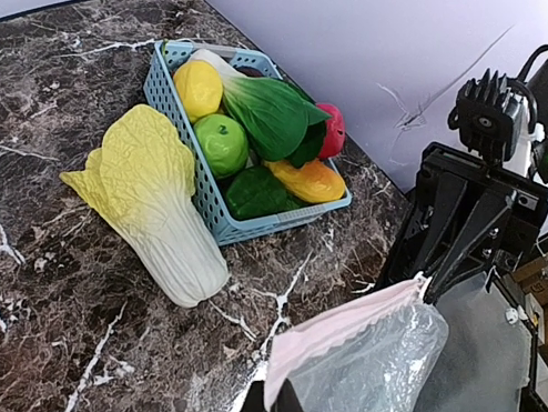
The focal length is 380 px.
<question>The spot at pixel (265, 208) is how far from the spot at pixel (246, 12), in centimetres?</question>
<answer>They're about 59.3 cm apart.</answer>
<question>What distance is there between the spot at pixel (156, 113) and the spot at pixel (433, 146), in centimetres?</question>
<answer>Just about 26.9 cm.</answer>
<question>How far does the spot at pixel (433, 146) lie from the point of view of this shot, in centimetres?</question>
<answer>Depth: 25.5 cm.</answer>
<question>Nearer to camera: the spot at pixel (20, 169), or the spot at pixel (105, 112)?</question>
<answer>That would be the spot at pixel (20, 169).</answer>
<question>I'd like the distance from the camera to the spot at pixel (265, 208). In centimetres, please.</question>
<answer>It's roughly 44.4 cm from the lens.</answer>
